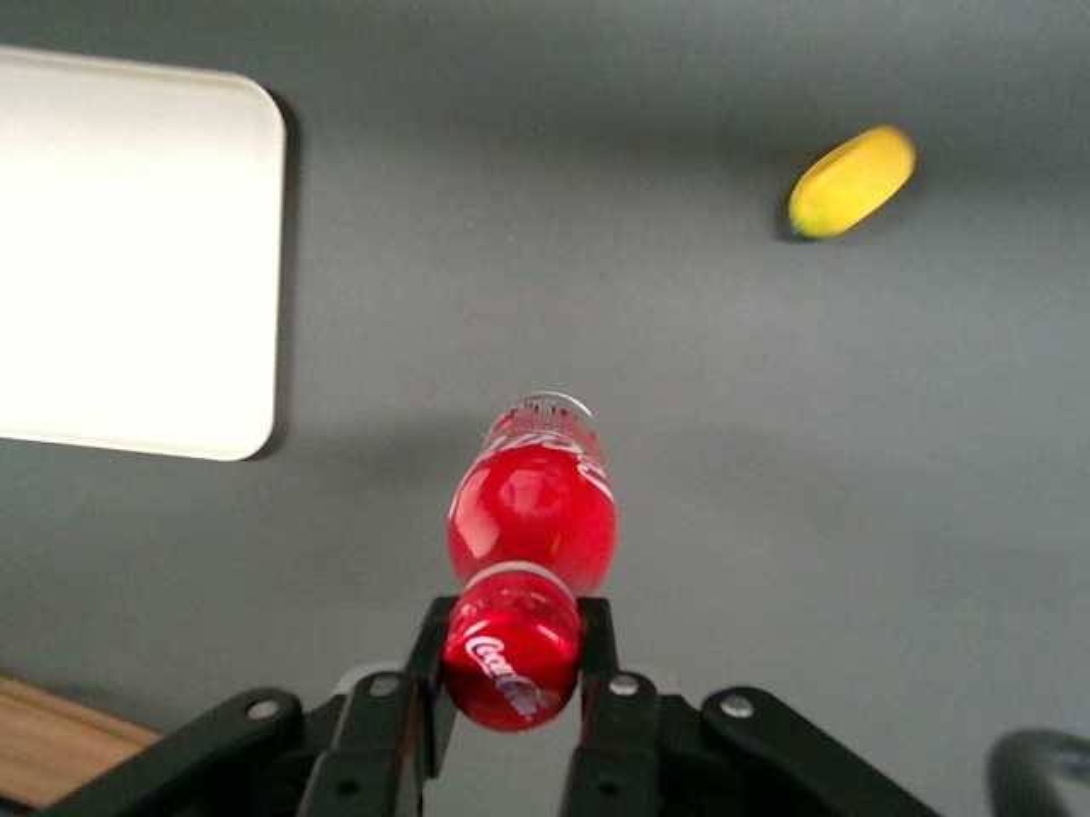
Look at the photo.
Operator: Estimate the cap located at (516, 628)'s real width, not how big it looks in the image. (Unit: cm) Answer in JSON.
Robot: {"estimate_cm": 2.5}
